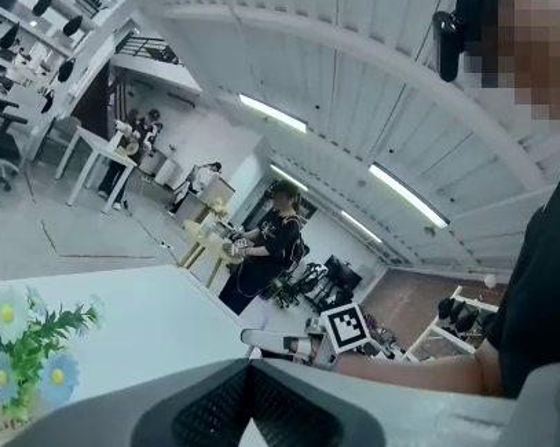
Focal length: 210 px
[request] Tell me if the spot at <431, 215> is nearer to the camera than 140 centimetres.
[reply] no
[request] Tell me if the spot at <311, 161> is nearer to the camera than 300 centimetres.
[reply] no
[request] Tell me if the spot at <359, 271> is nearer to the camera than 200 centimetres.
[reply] no
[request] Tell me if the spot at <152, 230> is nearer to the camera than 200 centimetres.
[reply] no
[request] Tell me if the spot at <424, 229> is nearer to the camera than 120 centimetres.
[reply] no
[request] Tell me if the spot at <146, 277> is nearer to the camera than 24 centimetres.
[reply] no
